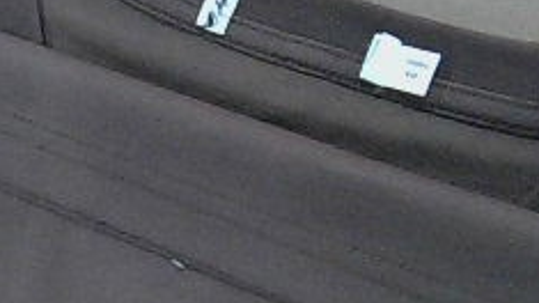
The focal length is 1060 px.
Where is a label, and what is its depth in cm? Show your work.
Location: (404, 67)
Endpoints: (368, 54), (432, 79)
Size in the image = sqrt((432 - 368)^2 + (79 - 54)^2) = 69 px
Real size: about 1.8 cm
Depth = focal length * real size / size in the image = 1060 * 1.8 / 69 = 27.7 cm
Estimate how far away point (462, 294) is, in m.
0.268
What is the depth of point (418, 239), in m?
0.268
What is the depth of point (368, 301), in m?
0.277
